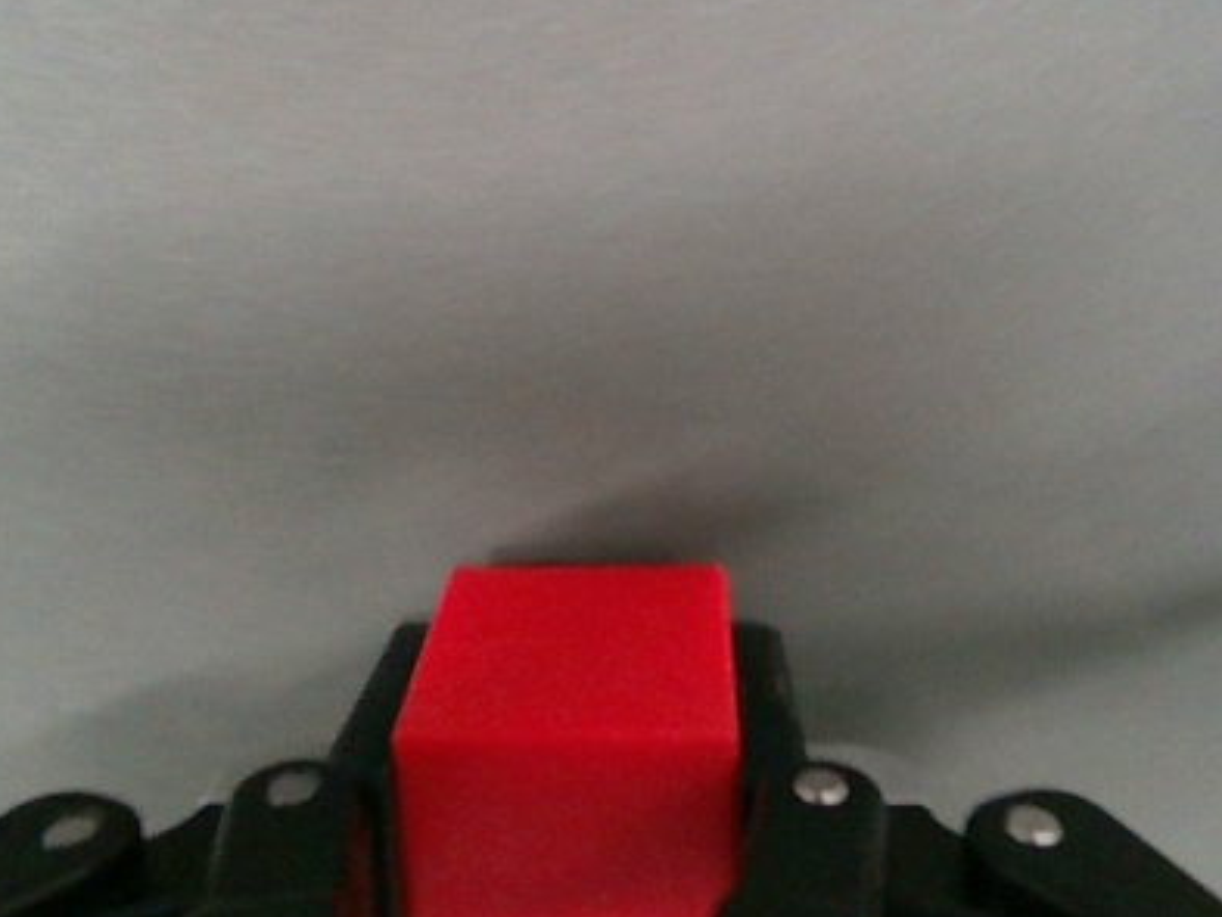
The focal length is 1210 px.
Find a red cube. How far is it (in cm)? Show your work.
Pixel: (564, 732)
Edge pixels: (396, 786), (738, 786)
Span in the image = 738 - 396 = 342 px
Real span ≈ 3.4 cm
Distance from the camera = focal length · real span / span in the image = 1210 · 3.4 / 342 = 12.0 cm
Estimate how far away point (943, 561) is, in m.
0.152
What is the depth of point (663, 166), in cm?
14.2
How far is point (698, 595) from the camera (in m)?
0.143
